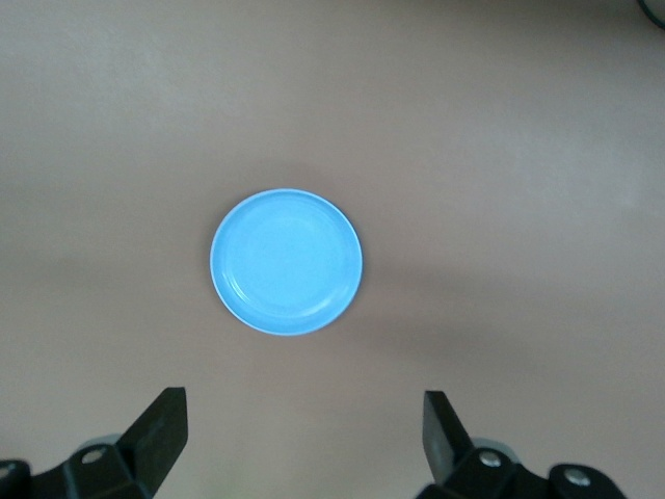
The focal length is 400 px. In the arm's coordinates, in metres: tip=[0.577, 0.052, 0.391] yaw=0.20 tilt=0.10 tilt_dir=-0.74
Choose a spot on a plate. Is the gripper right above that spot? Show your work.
Plate: at (285, 252)
Going straight down, the gripper lands at: (307, 240)
Offset right in the picture ≈ -0.031 m
Offset up in the picture ≈ -0.015 m
Picture right, in the arm's axes = (cos(yaw), sin(yaw)) = (cos(0.20), sin(0.20)) = (0.980, 0.199)
Picture up, in the arm's axes = (-sin(yaw), cos(yaw)) = (-0.199, 0.980)
Move = offset right × picture right + offset up × picture up = -0.031 × (0.980, 0.199) + (-0.015) × (-0.199, 0.980) = (-0.027, -0.021) m
Goal = tip + move = (0.577, 0.052) + (-0.027, -0.021) = (0.550, 0.031) m
Distance to move = √((-0.027)² + (-0.021)²) = 0.034 m
Lined up (within 0.02 m)? 0.034 ≥ 0.02, so no
